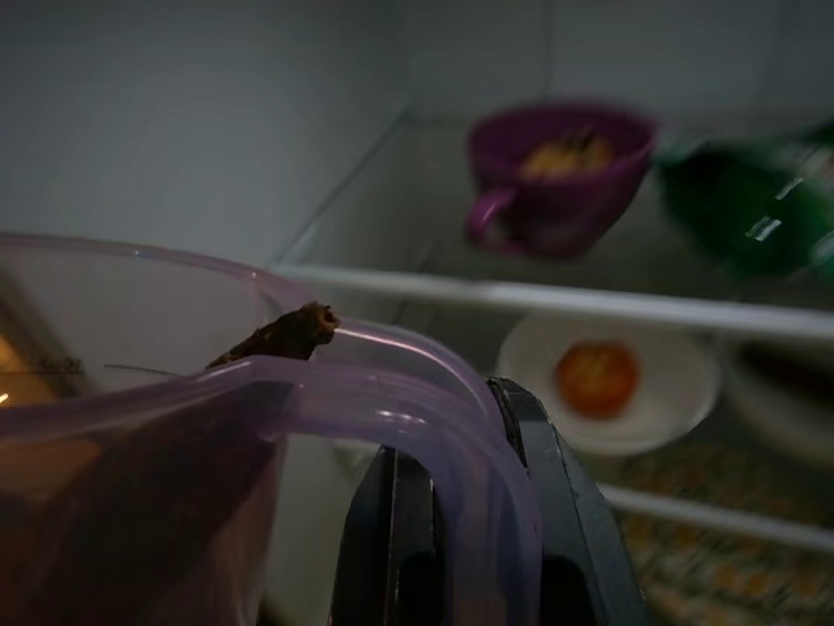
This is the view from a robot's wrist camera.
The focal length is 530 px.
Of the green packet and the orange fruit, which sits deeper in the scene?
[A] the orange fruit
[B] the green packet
A
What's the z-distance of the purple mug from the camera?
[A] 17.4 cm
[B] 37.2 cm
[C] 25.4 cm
C
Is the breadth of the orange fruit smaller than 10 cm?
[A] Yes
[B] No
A
